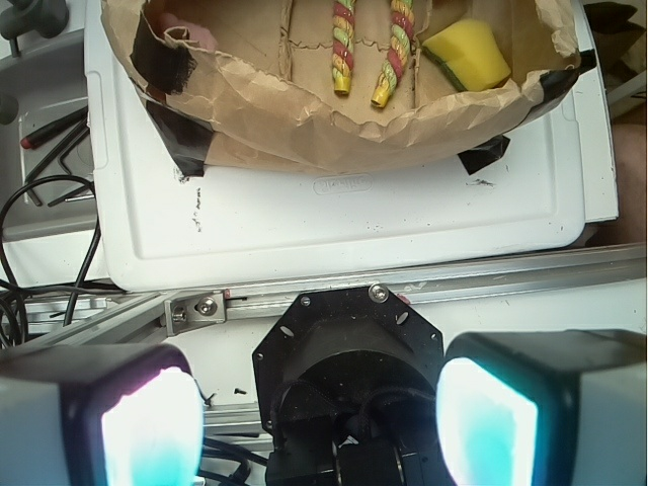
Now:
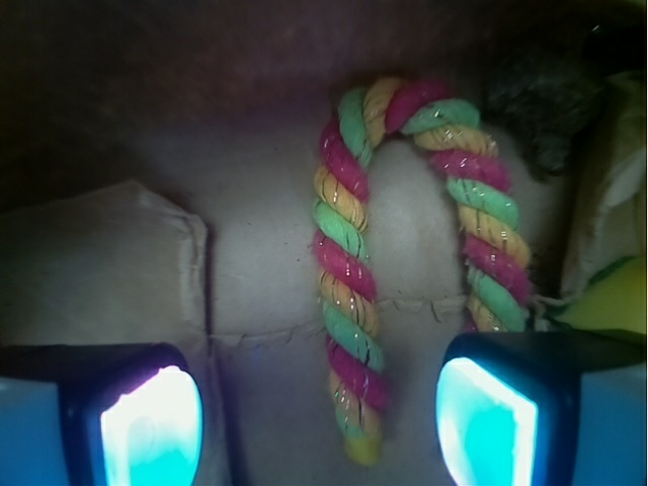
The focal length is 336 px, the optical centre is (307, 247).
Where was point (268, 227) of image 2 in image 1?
[317, 4]
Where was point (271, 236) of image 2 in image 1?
[317, 7]
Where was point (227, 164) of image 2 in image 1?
out of view
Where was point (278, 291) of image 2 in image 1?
[317, 28]
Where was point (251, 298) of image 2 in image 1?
[306, 28]
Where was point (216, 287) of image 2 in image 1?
[292, 22]
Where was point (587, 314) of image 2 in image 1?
[433, 43]
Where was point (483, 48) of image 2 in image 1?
out of view
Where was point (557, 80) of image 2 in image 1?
out of view
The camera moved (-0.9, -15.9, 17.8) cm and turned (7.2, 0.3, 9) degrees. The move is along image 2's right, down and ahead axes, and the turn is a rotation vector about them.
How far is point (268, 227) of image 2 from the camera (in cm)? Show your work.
Match in image 1: (317, 4)
Lens distortion: too large to triangulate
Depth ~ 11.2 cm
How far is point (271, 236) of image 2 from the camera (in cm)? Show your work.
Match in image 1: (317, 7)
Lens distortion: too large to triangulate
Depth ~ 11.1 cm
